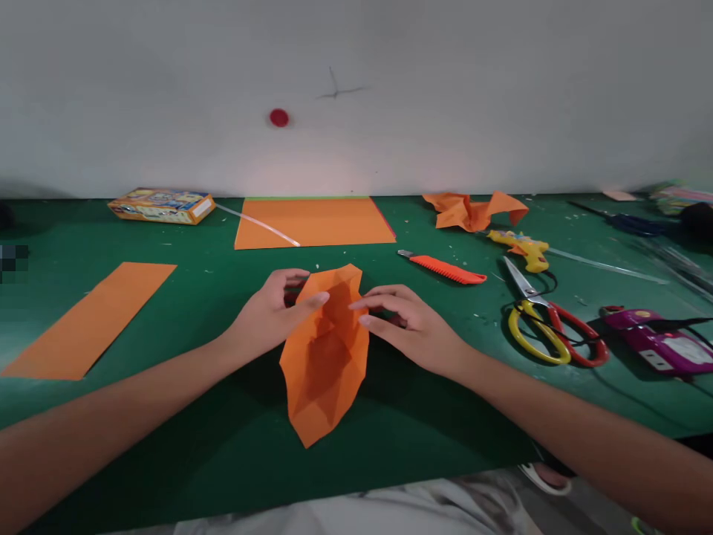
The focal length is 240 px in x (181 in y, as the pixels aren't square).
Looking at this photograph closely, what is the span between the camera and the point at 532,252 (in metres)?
0.45

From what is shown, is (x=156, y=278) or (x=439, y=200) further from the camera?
(x=439, y=200)

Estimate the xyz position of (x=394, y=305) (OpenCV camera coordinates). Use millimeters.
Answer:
(40, 55, 261)

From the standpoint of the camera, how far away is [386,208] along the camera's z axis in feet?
1.82

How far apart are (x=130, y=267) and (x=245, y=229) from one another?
19.5 centimetres

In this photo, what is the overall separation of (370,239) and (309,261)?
13.5 cm

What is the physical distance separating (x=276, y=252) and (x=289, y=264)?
0.04m

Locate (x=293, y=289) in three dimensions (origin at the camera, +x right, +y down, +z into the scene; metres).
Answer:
(-0.086, 0.039, 0.312)

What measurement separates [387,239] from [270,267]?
0.23m

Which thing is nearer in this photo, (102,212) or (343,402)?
(343,402)

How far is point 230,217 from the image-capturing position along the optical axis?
0.47 metres

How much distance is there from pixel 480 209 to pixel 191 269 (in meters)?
0.59

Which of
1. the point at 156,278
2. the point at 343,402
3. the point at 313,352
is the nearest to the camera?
the point at 343,402

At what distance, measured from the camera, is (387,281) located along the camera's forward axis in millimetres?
381

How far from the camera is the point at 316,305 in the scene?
0.826 feet

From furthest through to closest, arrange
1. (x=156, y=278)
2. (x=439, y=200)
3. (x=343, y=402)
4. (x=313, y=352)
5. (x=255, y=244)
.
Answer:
(x=439, y=200)
(x=255, y=244)
(x=156, y=278)
(x=313, y=352)
(x=343, y=402)

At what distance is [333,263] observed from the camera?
15.72 inches

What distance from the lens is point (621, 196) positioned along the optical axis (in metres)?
0.71

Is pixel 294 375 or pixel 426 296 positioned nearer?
pixel 294 375

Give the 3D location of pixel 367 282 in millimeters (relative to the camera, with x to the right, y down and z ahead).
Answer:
(16, 32, 372)

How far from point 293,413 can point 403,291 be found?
202 mm

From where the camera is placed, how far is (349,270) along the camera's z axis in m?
0.38

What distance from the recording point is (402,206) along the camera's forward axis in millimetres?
568
